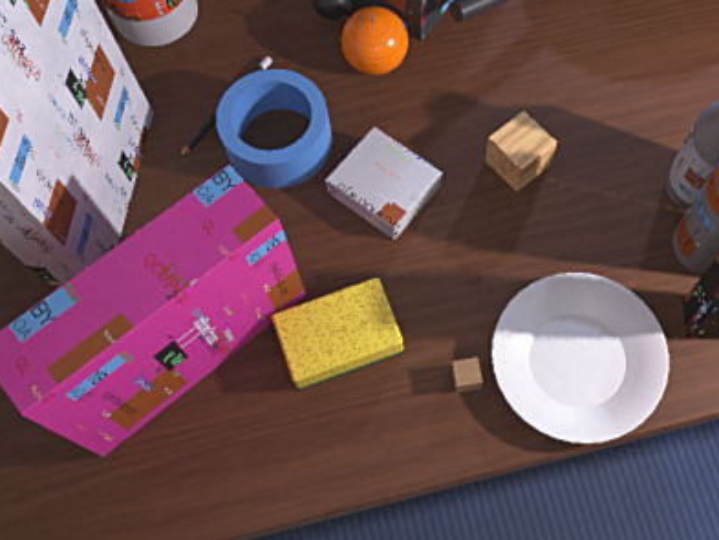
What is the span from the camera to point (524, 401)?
29.28 inches

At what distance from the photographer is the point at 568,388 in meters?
0.757

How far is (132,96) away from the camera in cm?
83.9

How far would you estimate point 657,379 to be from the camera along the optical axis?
0.739 meters

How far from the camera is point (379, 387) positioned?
77.4 centimetres

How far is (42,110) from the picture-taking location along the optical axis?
0.675 meters

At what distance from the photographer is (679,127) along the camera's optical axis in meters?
0.852

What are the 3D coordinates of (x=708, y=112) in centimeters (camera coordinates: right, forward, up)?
(30.1, 72.7, 13.5)

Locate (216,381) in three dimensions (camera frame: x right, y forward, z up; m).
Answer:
(-0.125, 0.787, -0.099)

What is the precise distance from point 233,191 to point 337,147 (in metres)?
0.221

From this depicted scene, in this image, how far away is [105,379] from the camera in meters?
0.662

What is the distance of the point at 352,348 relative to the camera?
2.475 ft

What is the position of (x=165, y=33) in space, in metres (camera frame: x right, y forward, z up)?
(-0.197, 0.914, 0.242)
